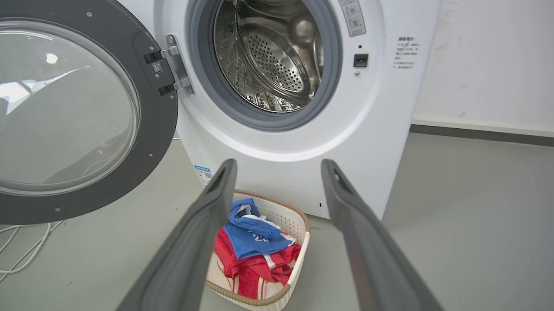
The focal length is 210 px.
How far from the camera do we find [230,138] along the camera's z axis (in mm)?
598

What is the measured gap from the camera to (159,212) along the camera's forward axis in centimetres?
77.7

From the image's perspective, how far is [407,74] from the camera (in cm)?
32.7

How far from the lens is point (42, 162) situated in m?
0.376

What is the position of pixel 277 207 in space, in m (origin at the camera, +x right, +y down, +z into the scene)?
(0.007, 0.142, 0.567)

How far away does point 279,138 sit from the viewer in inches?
20.97

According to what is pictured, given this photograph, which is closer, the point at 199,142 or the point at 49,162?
the point at 49,162

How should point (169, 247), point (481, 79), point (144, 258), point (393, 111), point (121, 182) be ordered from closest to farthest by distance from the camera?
point (169, 247), point (393, 111), point (121, 182), point (144, 258), point (481, 79)

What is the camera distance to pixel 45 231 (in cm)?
78.3

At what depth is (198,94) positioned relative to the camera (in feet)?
1.803

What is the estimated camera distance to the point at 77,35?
0.353 m

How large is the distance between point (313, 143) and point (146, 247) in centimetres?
61.2

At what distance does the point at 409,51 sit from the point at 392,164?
220mm

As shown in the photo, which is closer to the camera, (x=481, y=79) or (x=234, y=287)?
(x=234, y=287)

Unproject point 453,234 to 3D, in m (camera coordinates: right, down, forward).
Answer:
(0.499, 0.227, 0.580)

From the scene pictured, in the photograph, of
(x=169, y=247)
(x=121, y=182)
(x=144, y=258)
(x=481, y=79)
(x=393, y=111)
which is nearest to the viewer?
(x=169, y=247)

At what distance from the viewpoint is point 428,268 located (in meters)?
0.523

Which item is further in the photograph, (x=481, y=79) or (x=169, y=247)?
(x=481, y=79)

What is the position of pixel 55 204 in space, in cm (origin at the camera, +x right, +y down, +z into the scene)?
(-43.8, 10.1, 41.1)

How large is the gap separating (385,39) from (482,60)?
0.711 metres

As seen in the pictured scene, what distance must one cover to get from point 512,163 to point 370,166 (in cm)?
72.2

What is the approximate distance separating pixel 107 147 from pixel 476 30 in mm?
1126

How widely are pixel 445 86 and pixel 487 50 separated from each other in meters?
0.162
